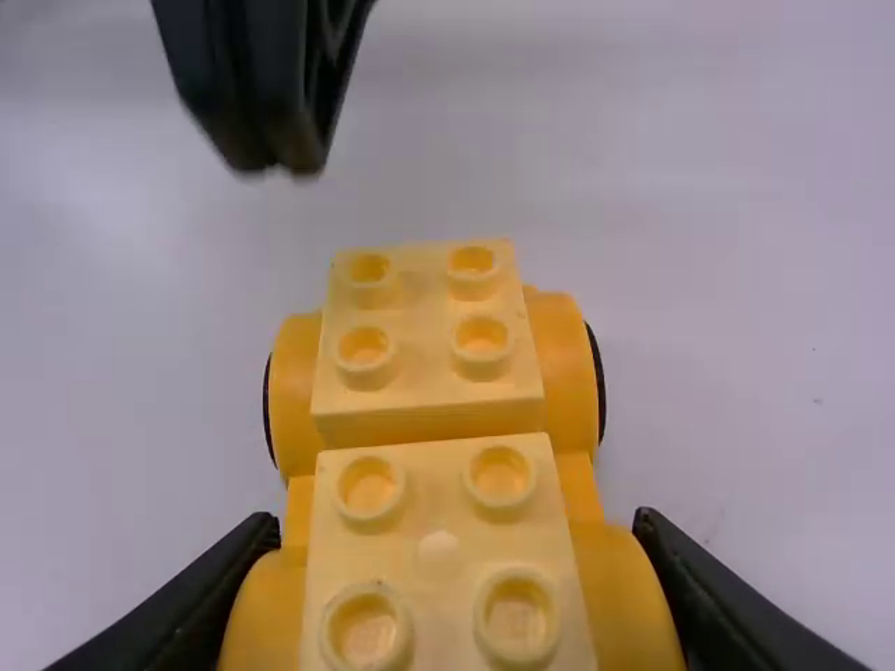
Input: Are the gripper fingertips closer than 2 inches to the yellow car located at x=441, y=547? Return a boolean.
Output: true
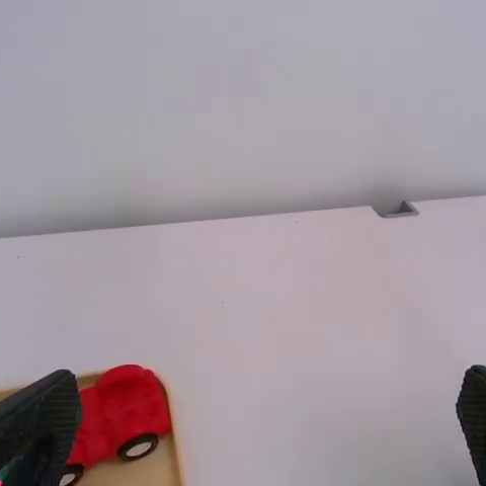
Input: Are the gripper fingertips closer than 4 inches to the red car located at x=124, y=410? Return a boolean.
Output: false
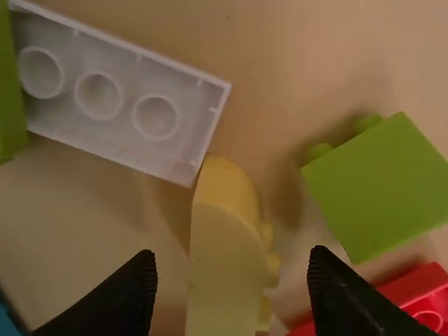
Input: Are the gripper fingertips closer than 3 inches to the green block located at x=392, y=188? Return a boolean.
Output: true
